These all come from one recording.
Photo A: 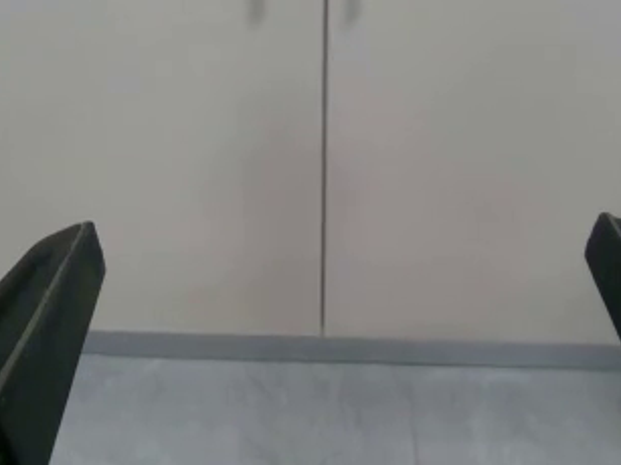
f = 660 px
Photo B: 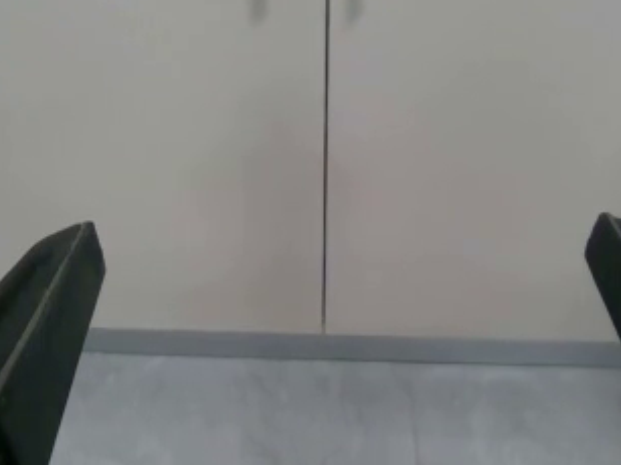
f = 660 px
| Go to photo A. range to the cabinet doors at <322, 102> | 63.9cm. |
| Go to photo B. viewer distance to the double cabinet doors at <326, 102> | 64.3cm. |
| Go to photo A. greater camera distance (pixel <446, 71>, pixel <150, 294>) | Pixel <150, 294>. |
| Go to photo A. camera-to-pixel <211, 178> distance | 70.0cm. |
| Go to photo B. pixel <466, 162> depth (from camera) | 68.6cm. |
